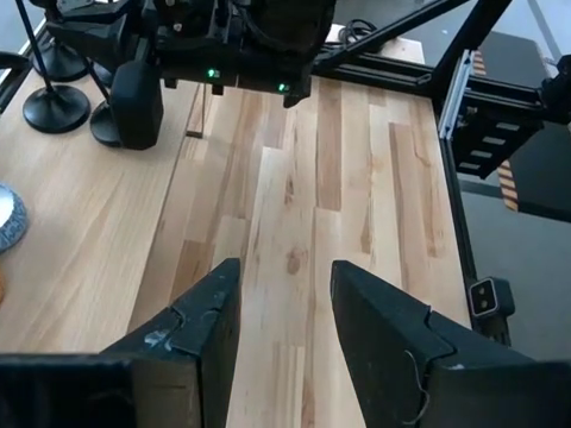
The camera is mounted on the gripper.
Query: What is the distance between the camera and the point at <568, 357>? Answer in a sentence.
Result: The z-distance from the camera to the point at <568, 357> is 1.404 m.
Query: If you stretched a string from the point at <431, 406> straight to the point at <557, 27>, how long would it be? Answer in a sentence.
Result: Taking depth into account, the point at <431, 406> and the point at <557, 27> are 2.807 m apart.
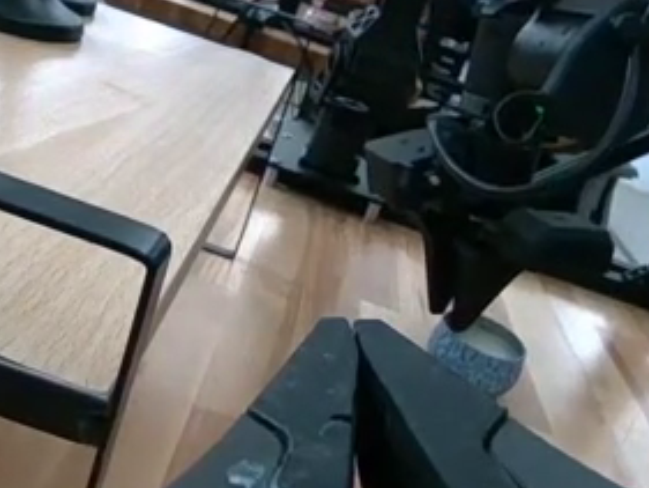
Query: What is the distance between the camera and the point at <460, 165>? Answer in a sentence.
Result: The z-distance from the camera to the point at <460, 165> is 0.435 m.
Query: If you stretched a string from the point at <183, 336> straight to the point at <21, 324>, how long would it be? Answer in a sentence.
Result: Taking depth into account, the point at <183, 336> and the point at <21, 324> are 0.279 m apart.
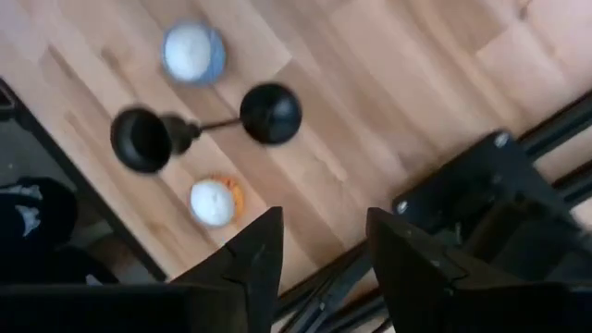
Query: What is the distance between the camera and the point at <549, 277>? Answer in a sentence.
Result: The z-distance from the camera to the point at <549, 277> is 0.142 m.
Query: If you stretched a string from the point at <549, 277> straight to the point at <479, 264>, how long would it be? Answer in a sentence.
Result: Taking depth into account, the point at <549, 277> and the point at <479, 264> are 0.115 m apart.
